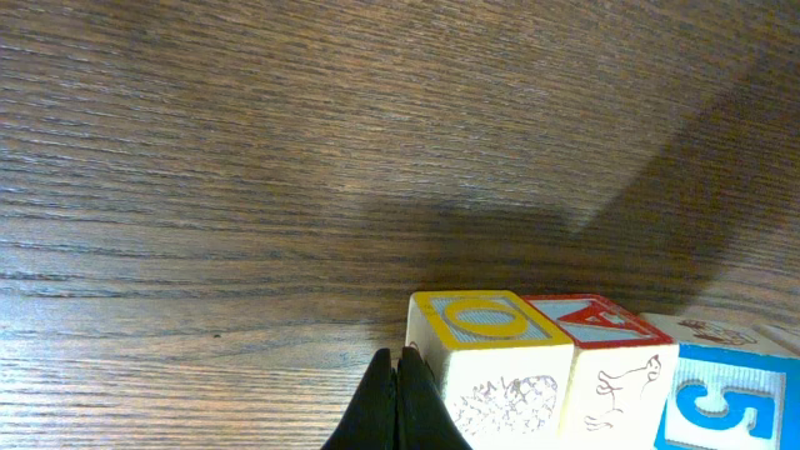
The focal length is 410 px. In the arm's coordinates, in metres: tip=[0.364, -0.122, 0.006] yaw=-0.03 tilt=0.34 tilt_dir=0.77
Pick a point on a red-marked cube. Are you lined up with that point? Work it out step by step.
Red-marked cube: pixel (588, 328)
Going straight down, the gripper lands at: (384, 337)
Error right in the picture ≈ 0.045 m
Error up in the picture ≈ 0.009 m
Picture right, in the arm's axes = (cos(yaw), sin(yaw)) = (cos(-0.03), sin(-0.03)) = (1.000, -0.030)
Picture up, in the arm's axes = (-sin(yaw), cos(yaw)) = (0.030, 1.000)
Move = error right × picture right + error up × picture up = 0.045 × (1.000, -0.030) + 0.009 × (0.030, 1.000) = (0.045, 0.008) m
New position = tip + move = (0.364, -0.122) + (0.045, 0.008) = (0.409, -0.114) m
Distance to move = √(0.045² + 0.008²) = 0.046 m
Lined up (within 0.02 m)? 0.046 ≥ 0.02, so no
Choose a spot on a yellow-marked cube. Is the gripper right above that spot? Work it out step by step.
Yellow-marked cube: pixel (481, 338)
Going straight down, the gripper lands at: (384, 337)
Error right in the picture ≈ 0.015 m
Error up in the picture ≈ 0.011 m
Picture right, in the arm's axes = (cos(yaw), sin(yaw)) = (cos(-0.03), sin(-0.03)) = (1.000, -0.030)
Picture up, in the arm's axes = (-sin(yaw), cos(yaw)) = (0.030, 1.000)
Move = error right × picture right + error up × picture up = 0.015 × (1.000, -0.030) + 0.011 × (0.030, 1.000) = (0.015, 0.011) m
New position = tip + move = (0.364, -0.122) + (0.015, 0.011) = (0.379, -0.111) m
Distance to move = √(0.015² + 0.011²) = 0.019 m
Lined up (within 0.02 m)? 0.019 < 0.02, so yes
